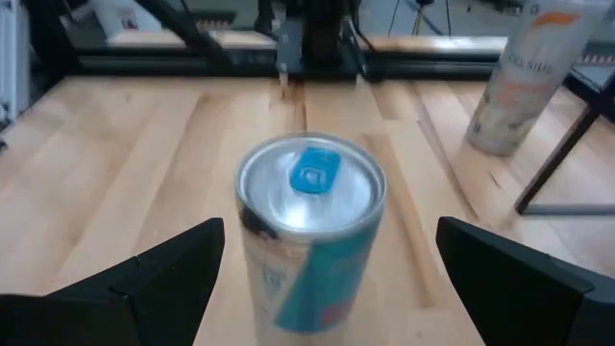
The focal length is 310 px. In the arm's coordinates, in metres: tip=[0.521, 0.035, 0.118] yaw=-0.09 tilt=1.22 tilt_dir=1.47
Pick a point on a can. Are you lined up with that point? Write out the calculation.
Can: at (310, 184)
Spot straight below the gripper: (334, 227)
Error right in the picture: about -0.010 m
Error up in the picture: about 0.007 m
Picture right, in the arm's axes = (cos(yaw), sin(yaw)) = (cos(-0.09), sin(-0.09)) = (0.996, -0.090)
Picture up, in the arm's axes = (-sin(yaw), cos(yaw)) = (0.090, 0.996)
Move = error right * picture right + error up * picture up = -0.010 * (0.996, -0.090) + 0.007 * (0.090, 0.996) = (-0.009, 0.008) m
Goal = tip + move = (0.521, 0.035) + (-0.009, 0.008) = (0.512, 0.043) m
Distance to move = sqrt((-0.009)^2 + 0.008^2) = 0.012 m
Lined up (within 0.02 m)? 0.012 < 0.02, so yes
